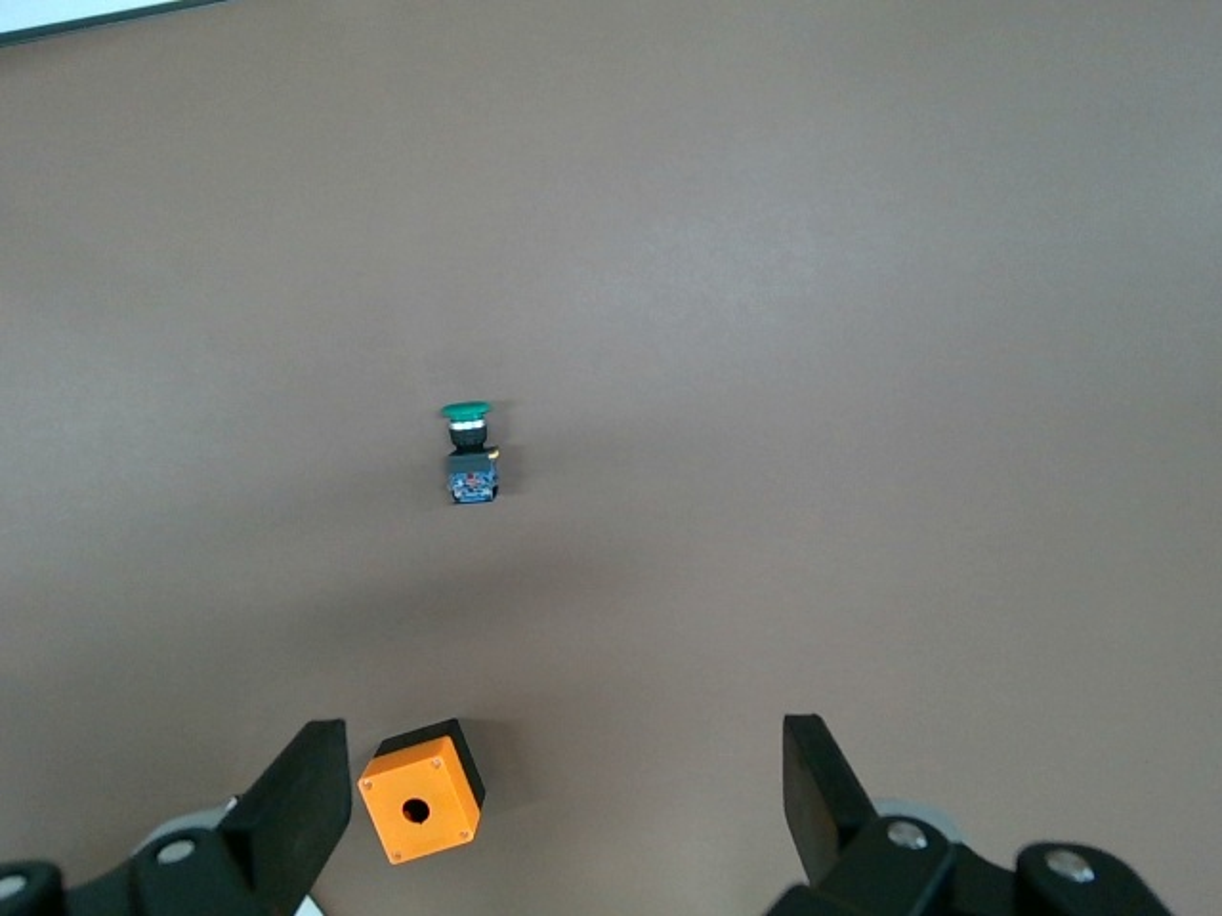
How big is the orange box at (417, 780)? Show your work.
Real size ≈ 9.6 cm
Edges: (403, 736), (441, 850)
Size in the image = √((441 - 403)² + (850 - 736)²) = 120 px
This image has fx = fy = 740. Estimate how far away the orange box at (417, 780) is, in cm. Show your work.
Distance from the camera = focal length · real size / size in the image = 740 · 9.6 / 120 = 59.2 cm
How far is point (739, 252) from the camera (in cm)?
58.6
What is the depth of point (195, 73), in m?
0.563
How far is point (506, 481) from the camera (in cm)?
61.3
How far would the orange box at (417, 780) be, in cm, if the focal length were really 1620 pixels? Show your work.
Distance from the camera = focal length · real size / size in the image = 1620 · 9.6 / 120 = 129.6 cm
